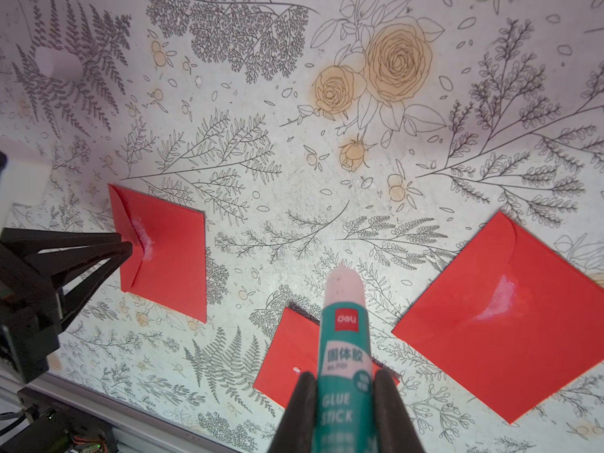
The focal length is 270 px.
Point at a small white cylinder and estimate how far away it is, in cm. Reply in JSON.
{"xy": [59, 64], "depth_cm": 21.9}
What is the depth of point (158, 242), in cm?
26.3
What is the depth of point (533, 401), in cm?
19.6
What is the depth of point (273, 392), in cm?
27.7
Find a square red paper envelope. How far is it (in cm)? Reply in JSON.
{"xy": [512, 322], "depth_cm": 18.4}
